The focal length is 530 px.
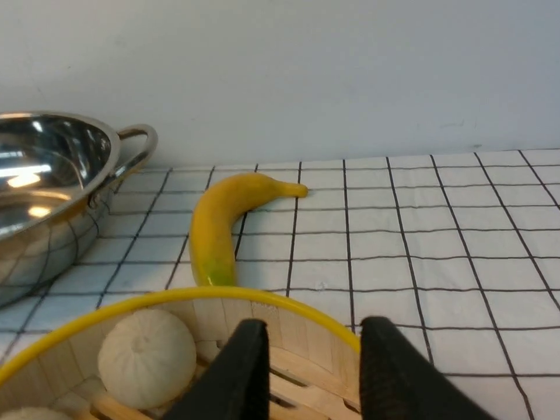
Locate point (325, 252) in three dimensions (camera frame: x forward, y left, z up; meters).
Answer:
(0.437, -0.038, -0.035)

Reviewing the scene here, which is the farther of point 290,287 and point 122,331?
point 290,287

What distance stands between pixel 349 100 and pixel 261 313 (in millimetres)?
315

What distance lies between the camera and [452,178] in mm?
529

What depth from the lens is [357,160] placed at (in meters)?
0.581

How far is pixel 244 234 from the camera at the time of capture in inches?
18.41

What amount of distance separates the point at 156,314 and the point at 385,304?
0.166 m

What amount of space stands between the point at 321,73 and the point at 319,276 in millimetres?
230

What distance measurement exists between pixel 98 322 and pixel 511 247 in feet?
1.034

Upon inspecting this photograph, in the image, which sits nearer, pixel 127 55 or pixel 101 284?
pixel 101 284

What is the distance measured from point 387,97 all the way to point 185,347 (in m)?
0.362

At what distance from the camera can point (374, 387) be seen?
0.099m

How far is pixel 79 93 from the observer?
567 millimetres

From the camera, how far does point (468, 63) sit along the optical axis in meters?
0.522

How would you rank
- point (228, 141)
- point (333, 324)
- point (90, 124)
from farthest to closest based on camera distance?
point (228, 141) > point (90, 124) > point (333, 324)

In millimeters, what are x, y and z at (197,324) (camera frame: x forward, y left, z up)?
(314, 49, -68)

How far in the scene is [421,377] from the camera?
8.6 centimetres

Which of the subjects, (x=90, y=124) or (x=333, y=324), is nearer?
(x=333, y=324)

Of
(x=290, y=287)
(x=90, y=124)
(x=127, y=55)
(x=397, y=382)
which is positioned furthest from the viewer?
(x=127, y=55)

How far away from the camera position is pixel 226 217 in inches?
17.76

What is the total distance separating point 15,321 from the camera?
394 millimetres

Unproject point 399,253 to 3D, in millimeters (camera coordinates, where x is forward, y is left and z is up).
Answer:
(427, -97, -35)

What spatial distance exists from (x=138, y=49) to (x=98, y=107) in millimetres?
83
